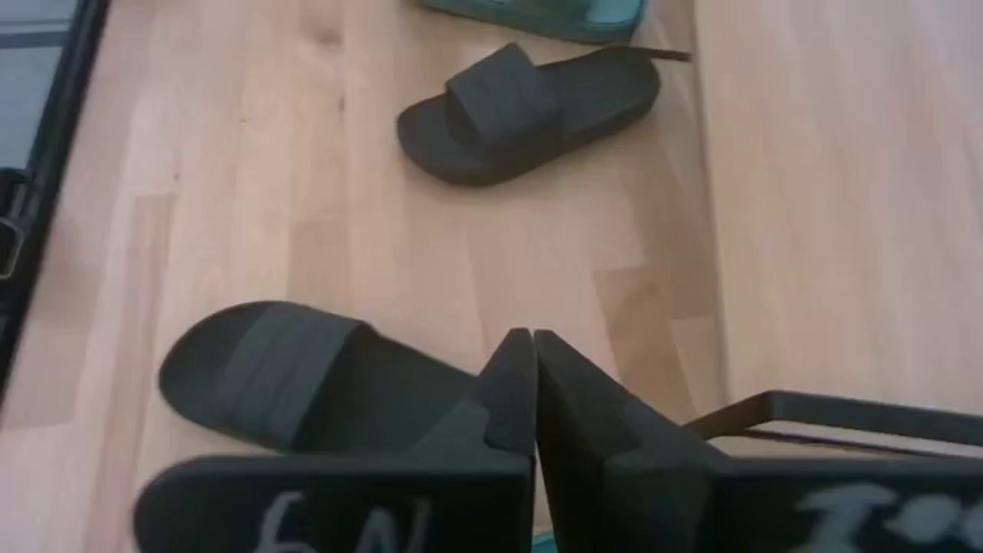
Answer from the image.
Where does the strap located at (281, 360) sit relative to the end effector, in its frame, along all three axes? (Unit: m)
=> left by 0.135, down by 0.097 and forward by 0.167
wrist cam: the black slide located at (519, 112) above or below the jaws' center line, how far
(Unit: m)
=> up by 0.037
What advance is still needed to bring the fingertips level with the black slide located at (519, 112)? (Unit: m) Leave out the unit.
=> 0.318
